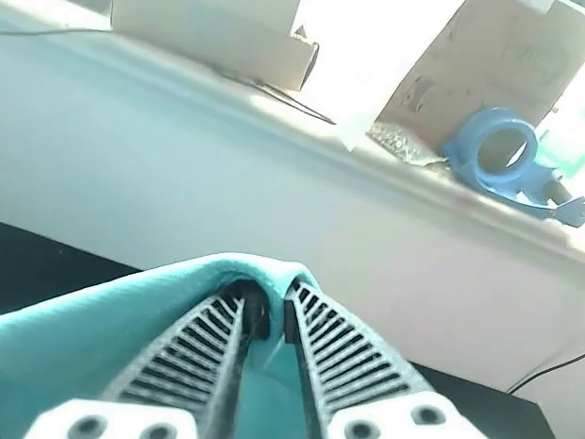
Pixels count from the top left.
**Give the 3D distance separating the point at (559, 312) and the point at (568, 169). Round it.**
7 inches

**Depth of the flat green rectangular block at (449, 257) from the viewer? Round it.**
I can't tell, because I don't see any flat green rectangular block.

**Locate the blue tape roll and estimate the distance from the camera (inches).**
(493, 161), 21 inches

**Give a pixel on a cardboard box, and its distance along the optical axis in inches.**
(521, 62), 19 inches

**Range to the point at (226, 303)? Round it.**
5 inches

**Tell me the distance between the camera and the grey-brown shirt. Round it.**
I can't answer that: there isn't a grey-brown shirt in the photo.

